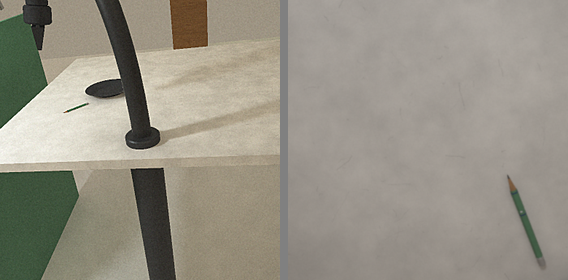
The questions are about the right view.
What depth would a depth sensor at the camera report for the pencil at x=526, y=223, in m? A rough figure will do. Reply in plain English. The depth of the pencil at x=526, y=223 is 0.34 m.
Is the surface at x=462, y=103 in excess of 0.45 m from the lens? nope
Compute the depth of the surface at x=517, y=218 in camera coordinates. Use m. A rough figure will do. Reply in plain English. Relative to the camera, the surface at x=517, y=218 sits at a depth of 0.35 m.
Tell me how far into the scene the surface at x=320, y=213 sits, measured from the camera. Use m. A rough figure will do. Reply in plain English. The surface at x=320, y=213 lies at roughly 0.36 m from the camera.
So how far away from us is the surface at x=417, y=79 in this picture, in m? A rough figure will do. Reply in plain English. Along the camera's viewing axis, the surface at x=417, y=79 is 0.33 m out.
